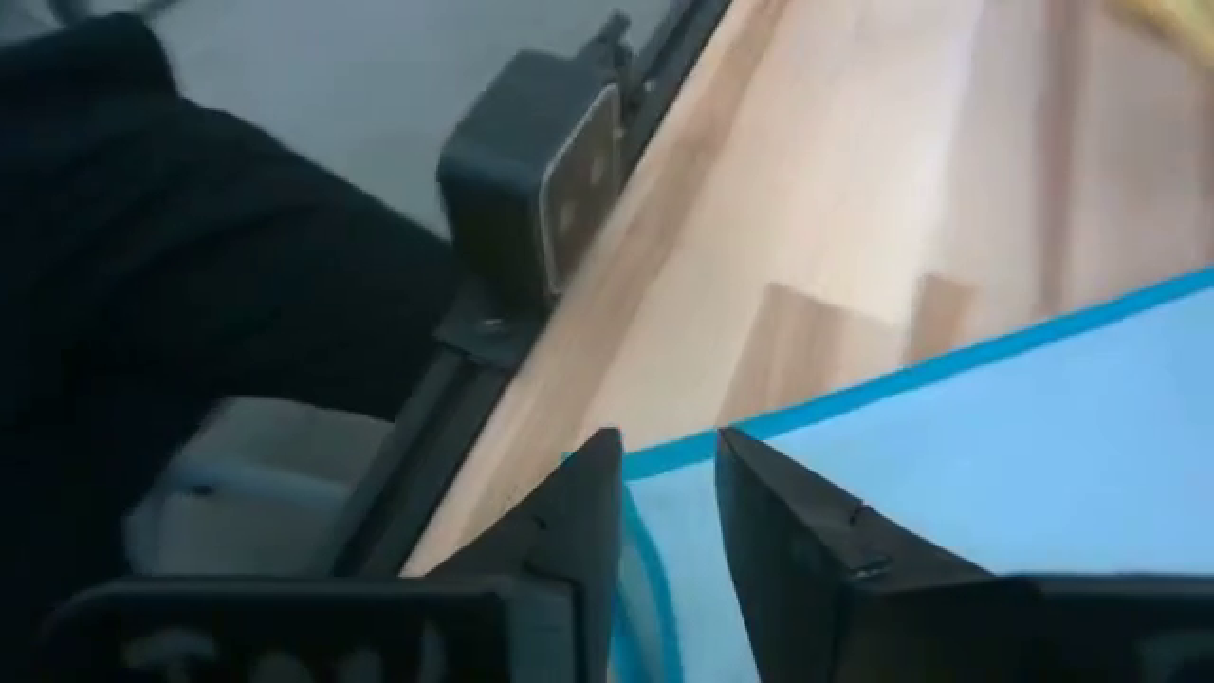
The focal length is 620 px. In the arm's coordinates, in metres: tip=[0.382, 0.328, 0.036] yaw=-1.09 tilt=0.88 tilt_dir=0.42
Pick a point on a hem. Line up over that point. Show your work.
Hem: at (655, 570)
Going straight down, the gripper lands at: (639, 517)
Gap right in the picture ≈ 0.003 m
Gap up in the picture ≈ -0.013 m
Picture right, in the arm's axes = (cos(yaw), sin(yaw)) = (cos(-1.09), sin(-1.09)) = (0.462, -0.887)
Picture up, in the arm's axes = (-sin(yaw), cos(yaw)) = (0.887, 0.462)
Move = gap right × picture right + gap up × picture up = 0.003 × (0.462, -0.887) + (-0.013) × (0.887, 0.462) = (-0.010, -0.009) m
Goal = tip + move = (0.382, 0.328) + (-0.010, -0.009) = (0.372, 0.319) m
Length of the move = √((-0.010)² + (-0.009)²) = 0.013 m
Lined up before moving (within 0.02 m)? 0.013 < 0.02, so yes
